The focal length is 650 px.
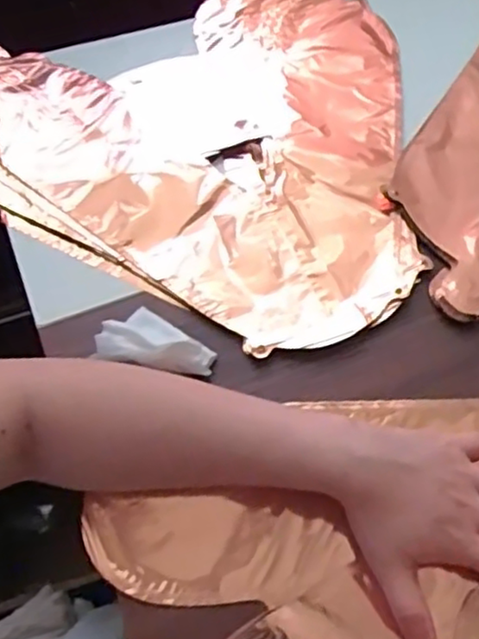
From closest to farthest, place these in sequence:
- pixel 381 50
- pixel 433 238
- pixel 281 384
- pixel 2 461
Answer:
pixel 2 461 < pixel 281 384 < pixel 433 238 < pixel 381 50

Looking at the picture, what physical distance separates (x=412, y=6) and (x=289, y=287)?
17.50 inches

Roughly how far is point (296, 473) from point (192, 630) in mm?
104

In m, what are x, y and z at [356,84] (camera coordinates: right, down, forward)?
(0.111, -0.224, 0.597)

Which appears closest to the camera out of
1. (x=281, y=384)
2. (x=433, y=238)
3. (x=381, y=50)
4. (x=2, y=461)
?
(x=2, y=461)

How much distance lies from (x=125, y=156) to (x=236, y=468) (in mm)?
283

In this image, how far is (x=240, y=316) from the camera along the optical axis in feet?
1.563

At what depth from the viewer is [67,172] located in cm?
53.9

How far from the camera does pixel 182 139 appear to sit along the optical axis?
1.803 ft

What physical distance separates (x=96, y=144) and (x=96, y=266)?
0.111 metres

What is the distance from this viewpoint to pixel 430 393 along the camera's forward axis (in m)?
0.451

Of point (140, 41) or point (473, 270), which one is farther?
point (140, 41)

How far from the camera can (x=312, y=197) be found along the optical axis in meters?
0.530

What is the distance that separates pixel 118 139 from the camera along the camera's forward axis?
1.799 ft

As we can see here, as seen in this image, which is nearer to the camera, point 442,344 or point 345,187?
point 442,344

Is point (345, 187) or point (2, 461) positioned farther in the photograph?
point (345, 187)

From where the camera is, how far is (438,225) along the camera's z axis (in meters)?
0.509

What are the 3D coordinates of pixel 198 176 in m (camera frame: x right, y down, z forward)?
(-0.033, -0.120, 0.540)

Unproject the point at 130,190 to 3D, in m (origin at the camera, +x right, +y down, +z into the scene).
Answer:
(-0.086, -0.106, 0.532)

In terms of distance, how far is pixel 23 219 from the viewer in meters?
0.526

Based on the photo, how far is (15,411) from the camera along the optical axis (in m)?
0.378

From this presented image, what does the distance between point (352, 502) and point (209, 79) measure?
0.403 metres

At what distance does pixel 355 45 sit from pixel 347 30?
2.3cm
